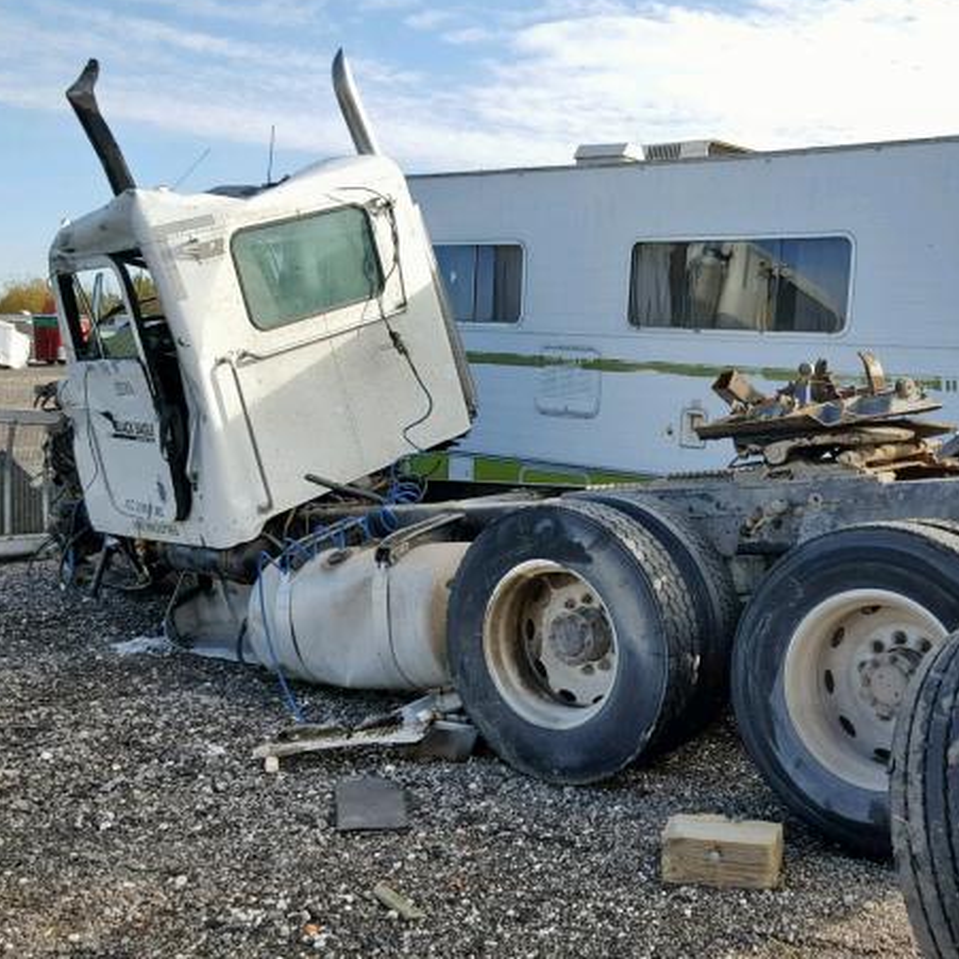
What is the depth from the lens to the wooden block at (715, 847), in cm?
375.1
